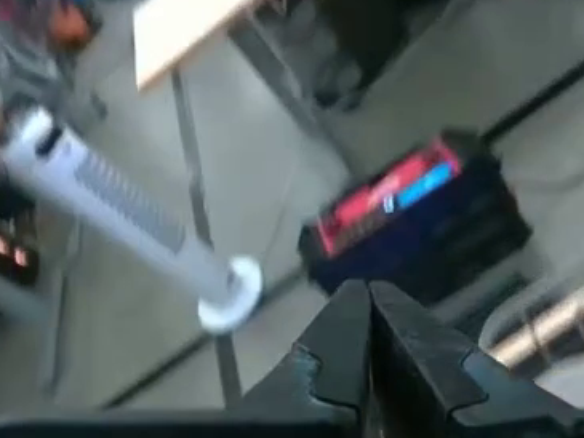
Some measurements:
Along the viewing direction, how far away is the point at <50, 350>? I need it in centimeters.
About 235.4 centimeters from the camera.
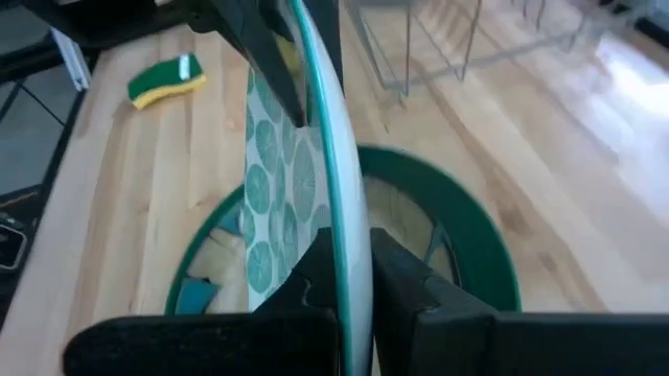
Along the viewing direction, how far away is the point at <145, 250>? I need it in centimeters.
About 33.8 centimeters from the camera.
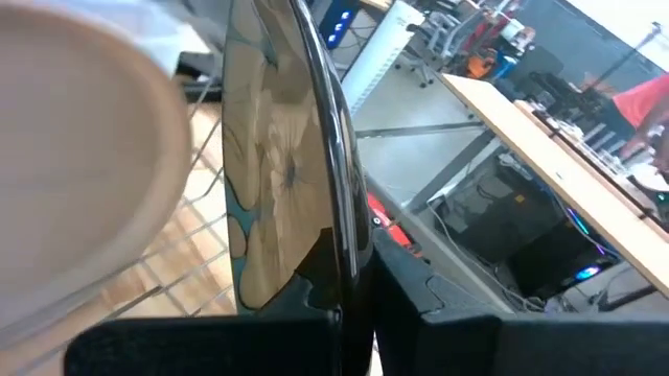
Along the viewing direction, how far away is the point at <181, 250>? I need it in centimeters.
About 27.9 centimeters from the camera.
